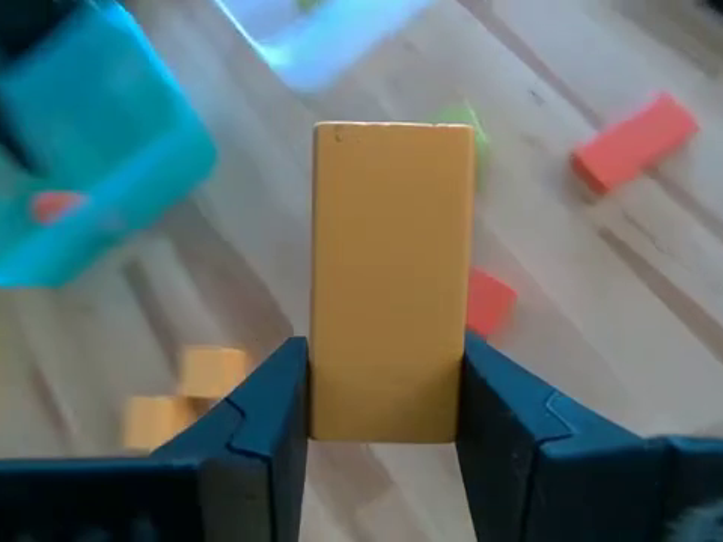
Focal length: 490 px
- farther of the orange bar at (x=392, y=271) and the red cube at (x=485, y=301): The red cube.
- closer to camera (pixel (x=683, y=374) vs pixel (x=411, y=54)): Pixel (x=683, y=374).
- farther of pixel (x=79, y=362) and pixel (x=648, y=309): Pixel (x=79, y=362).
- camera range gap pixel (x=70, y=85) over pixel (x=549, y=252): 5.8 cm.
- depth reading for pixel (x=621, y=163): 28.5 cm.
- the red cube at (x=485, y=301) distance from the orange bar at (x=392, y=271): 18.7 cm.
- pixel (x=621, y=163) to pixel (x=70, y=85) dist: 38.2 cm.
